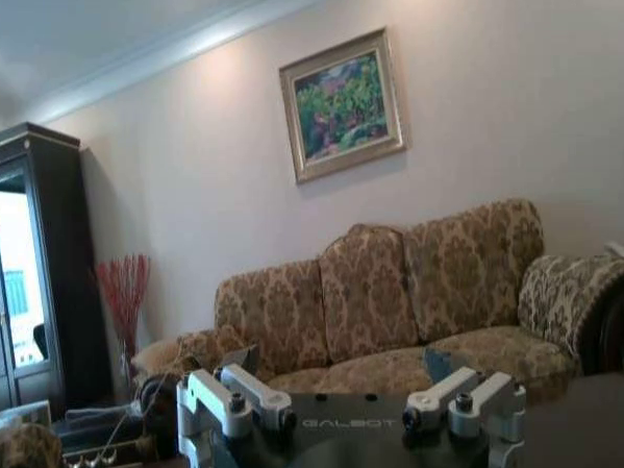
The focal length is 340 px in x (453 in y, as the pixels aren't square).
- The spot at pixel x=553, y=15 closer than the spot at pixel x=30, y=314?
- yes
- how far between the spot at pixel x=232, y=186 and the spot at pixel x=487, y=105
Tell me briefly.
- That's roughly 5.9 feet.
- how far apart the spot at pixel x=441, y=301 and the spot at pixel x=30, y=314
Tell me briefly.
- roughly 9.2 feet
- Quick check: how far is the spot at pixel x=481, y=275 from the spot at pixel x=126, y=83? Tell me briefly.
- 9.4 feet or so.
